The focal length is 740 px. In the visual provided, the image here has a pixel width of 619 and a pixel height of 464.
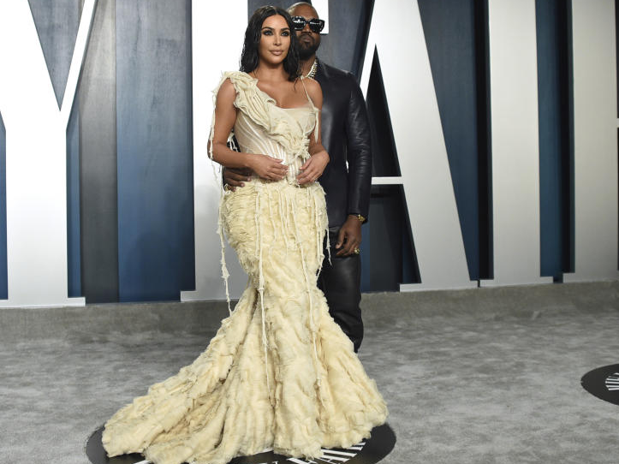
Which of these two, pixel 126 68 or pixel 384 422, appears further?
pixel 126 68

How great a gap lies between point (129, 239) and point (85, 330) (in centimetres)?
63

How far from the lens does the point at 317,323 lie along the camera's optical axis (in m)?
2.49

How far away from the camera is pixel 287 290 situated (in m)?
2.43

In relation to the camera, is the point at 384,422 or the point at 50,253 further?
the point at 50,253

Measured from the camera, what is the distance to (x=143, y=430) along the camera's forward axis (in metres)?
2.40

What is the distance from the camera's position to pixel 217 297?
15.5 ft

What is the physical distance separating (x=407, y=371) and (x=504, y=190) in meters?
2.14

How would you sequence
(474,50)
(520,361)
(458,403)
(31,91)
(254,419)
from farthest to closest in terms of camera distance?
(474,50), (31,91), (520,361), (458,403), (254,419)

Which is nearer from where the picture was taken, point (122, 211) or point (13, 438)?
point (13, 438)

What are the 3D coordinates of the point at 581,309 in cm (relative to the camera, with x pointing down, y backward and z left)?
(55, -530, -194)

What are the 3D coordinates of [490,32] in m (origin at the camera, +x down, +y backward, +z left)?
(-1.40, -5.20, -1.26)

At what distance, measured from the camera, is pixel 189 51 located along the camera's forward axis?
484cm

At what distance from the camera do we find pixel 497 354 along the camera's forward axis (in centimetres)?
389

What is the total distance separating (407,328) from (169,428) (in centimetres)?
253

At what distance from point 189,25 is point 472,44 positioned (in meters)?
2.01

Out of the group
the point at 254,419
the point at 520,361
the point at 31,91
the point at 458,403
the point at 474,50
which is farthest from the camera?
the point at 474,50

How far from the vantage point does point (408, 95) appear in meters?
5.06

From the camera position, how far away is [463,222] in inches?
209

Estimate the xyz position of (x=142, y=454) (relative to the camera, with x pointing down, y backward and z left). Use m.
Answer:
(0.71, -2.38, 0.54)

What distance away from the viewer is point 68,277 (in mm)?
4665

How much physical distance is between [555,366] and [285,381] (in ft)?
5.86

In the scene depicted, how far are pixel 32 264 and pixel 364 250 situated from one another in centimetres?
215
